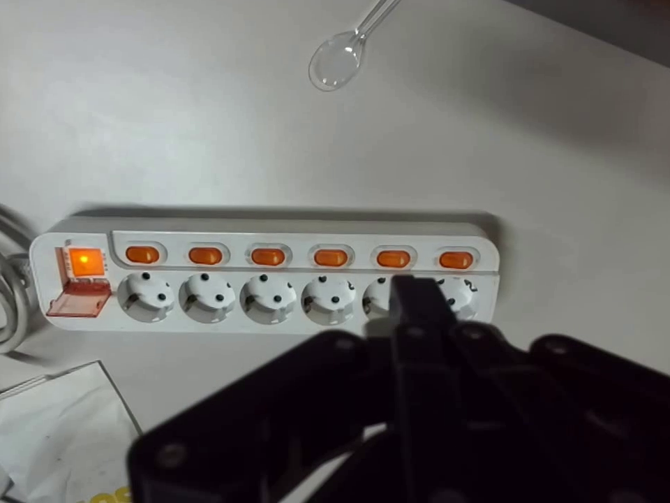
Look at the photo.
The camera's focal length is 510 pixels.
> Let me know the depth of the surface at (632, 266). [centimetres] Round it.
39 cm.
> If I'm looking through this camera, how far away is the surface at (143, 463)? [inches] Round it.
It's about 3 in away.
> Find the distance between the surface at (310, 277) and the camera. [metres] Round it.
Roughly 0.35 m.
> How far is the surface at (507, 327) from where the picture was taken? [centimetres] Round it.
41 cm or so.
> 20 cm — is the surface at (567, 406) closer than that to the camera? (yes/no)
yes
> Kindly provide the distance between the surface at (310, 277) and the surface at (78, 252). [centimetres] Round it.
I'd say 16 cm.
